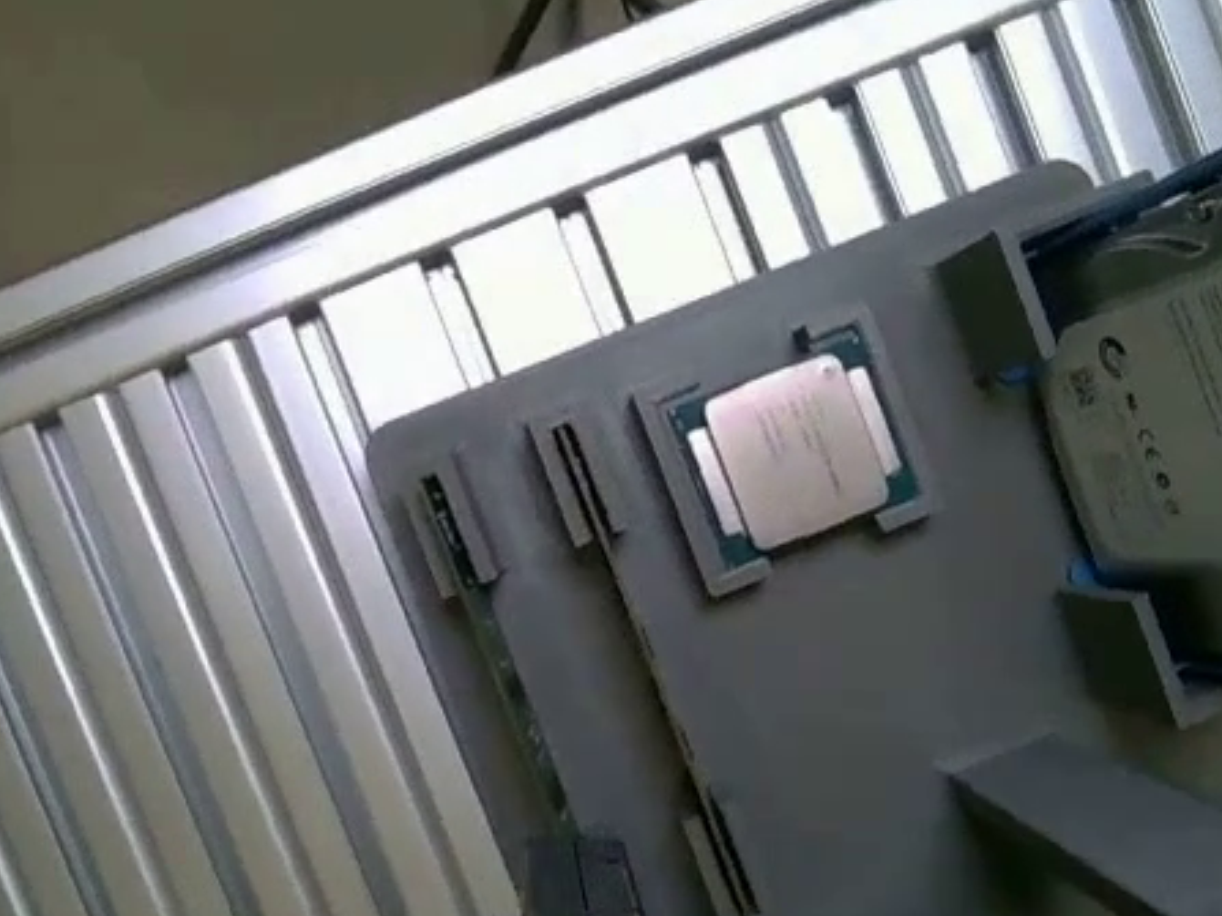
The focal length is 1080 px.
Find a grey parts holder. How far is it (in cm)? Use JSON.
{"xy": [755, 723], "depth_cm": 29.4}
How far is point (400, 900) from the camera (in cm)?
30.8
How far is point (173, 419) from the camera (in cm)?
30.5
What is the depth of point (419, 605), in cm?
30.5
